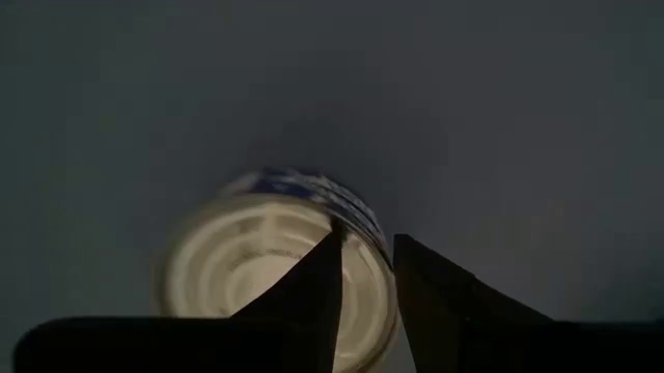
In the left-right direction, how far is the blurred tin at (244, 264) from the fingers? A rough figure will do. Left: 4 cm.
